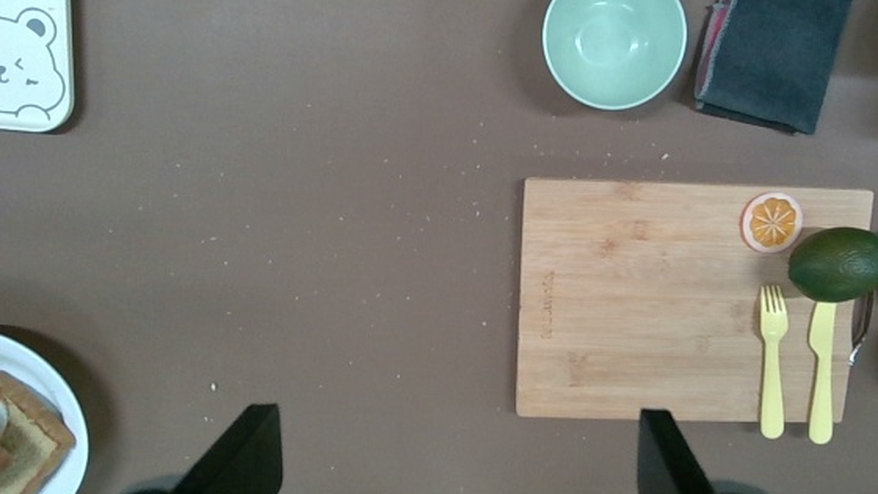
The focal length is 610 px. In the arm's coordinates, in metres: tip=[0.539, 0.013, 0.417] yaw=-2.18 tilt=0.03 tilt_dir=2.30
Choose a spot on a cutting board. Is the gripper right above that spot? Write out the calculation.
Cutting board: at (643, 278)
Spot straight below the gripper: (492, 201)
Gap right in the picture ≈ 0.142 m
Gap up in the picture ≈ -0.074 m
Picture right, in the arm's axes = (cos(yaw), sin(yaw)) = (cos(-2.18), sin(-2.18)) = (-0.572, -0.820)
Picture up, in the arm's axes = (-sin(yaw), cos(yaw)) = (0.820, -0.572)
Move = gap right · picture right + gap up · picture up = 0.142 · (-0.572, -0.820) + (-0.074) · (0.820, -0.572) = (-0.142, -0.074) m
New position = tip + move = (0.539, 0.013) + (-0.142, -0.074) = (0.397, -0.061) m
Distance to move = √((-0.142)² + (-0.074)²) = 0.160 m
Lined up (within 0.02 m)? 0.160 ≥ 0.02, so no
